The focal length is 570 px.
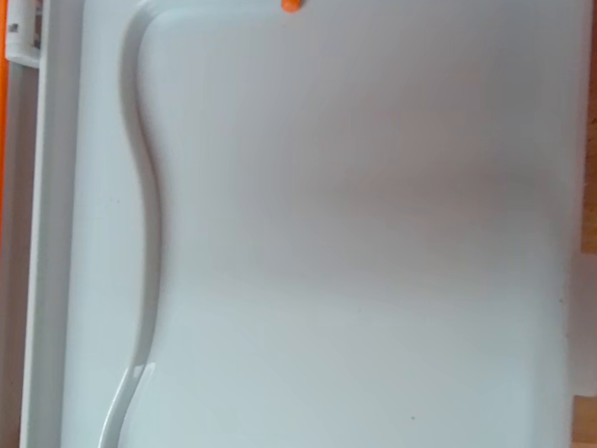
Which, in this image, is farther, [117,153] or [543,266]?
[117,153]

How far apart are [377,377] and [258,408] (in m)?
0.039

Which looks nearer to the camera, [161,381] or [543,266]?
[543,266]

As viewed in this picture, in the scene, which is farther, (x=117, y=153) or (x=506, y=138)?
(x=117, y=153)

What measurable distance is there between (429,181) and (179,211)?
82 millimetres

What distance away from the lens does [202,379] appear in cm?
18.7

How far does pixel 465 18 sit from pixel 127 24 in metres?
0.111

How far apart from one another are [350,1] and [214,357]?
0.375ft

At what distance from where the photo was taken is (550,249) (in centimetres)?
14.8

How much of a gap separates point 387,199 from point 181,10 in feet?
0.307

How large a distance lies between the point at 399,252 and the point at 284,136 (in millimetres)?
50

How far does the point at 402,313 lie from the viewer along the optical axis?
17.0cm

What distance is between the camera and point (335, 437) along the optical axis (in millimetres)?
174

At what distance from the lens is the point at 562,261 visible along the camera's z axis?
14.4cm

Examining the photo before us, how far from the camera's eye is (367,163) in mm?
174

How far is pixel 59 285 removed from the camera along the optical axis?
0.191 metres

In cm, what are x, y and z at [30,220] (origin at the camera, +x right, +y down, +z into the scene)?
(-9.5, -0.1, 19.2)

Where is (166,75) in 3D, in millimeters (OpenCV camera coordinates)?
(-47, -48, 194)

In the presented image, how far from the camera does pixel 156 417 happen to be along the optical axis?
19.0 centimetres

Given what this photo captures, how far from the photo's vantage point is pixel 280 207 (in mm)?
182

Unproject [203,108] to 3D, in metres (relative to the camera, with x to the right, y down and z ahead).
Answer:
(-0.033, -0.037, 0.190)
